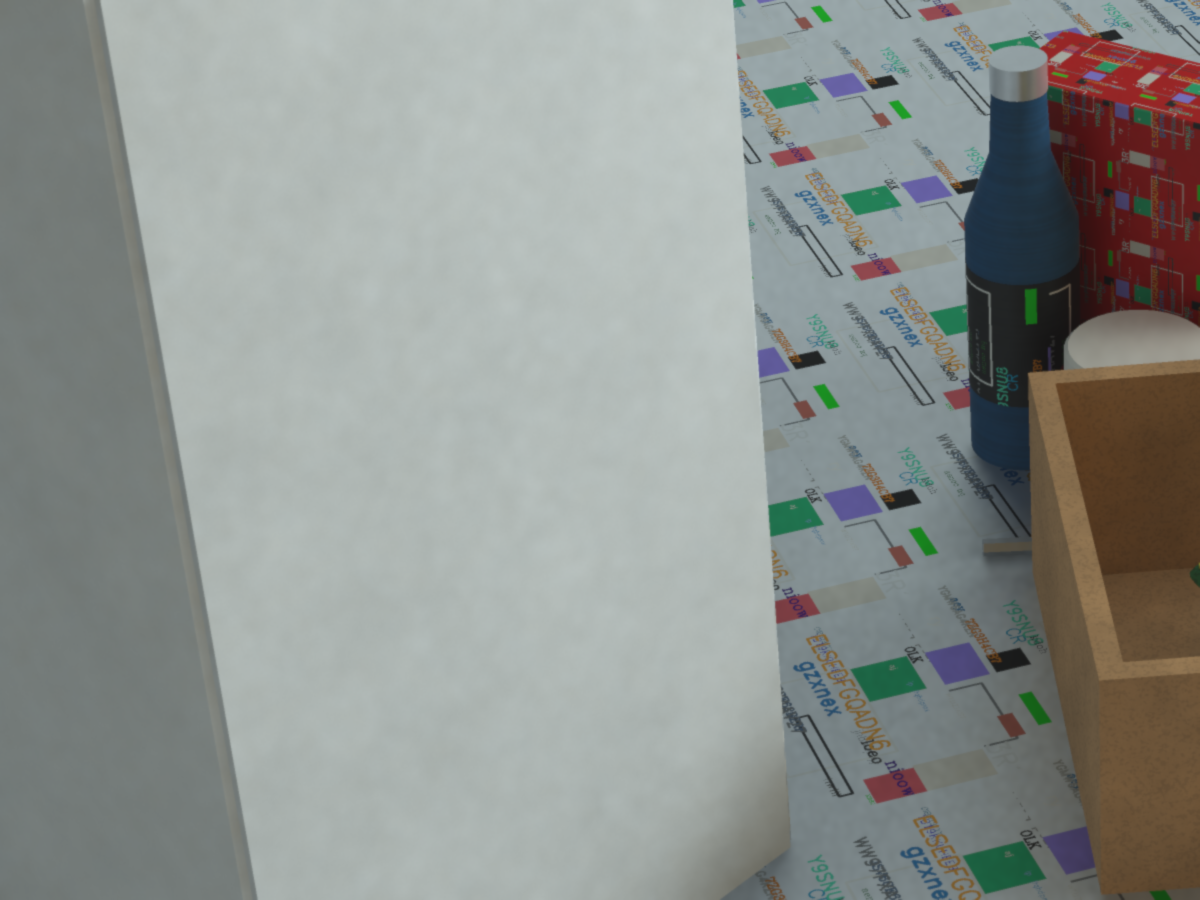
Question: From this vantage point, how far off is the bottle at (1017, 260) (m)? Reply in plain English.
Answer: Depth: 1.81 m.

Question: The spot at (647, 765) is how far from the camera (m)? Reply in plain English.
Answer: That's 1.53 m.

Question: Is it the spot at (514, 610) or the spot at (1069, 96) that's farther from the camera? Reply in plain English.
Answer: My answer is the spot at (1069, 96).

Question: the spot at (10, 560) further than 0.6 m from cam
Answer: Yes.

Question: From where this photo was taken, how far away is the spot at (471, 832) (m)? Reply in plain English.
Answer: I'd say 1.45 m.

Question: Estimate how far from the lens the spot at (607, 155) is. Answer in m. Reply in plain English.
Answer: Somewhere near 1.38 m.

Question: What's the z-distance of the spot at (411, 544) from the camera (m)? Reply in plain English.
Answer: 1.37 m.

